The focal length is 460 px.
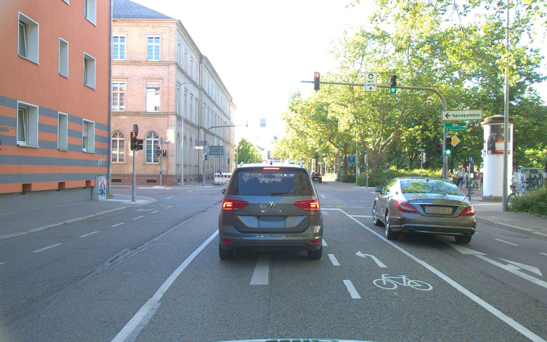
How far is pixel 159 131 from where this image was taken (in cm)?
3974

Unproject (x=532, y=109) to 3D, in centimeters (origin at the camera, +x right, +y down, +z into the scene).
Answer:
(2342, -518, 4239)

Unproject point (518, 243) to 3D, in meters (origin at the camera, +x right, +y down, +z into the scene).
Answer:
(5.49, 1.64, 10.49)

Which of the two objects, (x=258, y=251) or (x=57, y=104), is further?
(x=57, y=104)

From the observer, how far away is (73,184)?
61.7ft

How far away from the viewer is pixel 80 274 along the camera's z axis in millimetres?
6948

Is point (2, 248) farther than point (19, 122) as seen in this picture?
No

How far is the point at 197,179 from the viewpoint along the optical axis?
167ft

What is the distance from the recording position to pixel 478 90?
140 ft

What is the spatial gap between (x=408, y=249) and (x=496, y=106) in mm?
38692

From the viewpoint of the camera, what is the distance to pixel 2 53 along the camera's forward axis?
1384 centimetres

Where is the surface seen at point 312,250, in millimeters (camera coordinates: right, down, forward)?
(578, 1317, 7721)

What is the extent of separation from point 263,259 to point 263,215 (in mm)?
875

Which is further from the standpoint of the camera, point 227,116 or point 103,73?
point 227,116

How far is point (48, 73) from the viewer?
1668 centimetres

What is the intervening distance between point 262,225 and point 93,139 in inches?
637

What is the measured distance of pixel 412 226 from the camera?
9625 millimetres

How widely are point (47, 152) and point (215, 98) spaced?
159 feet

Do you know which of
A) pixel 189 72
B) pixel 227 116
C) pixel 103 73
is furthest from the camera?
pixel 227 116

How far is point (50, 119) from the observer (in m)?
16.8

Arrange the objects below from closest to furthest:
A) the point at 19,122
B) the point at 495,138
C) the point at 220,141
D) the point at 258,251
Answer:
the point at 258,251, the point at 19,122, the point at 495,138, the point at 220,141

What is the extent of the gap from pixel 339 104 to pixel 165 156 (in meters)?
17.4

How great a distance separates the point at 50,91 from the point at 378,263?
1414cm
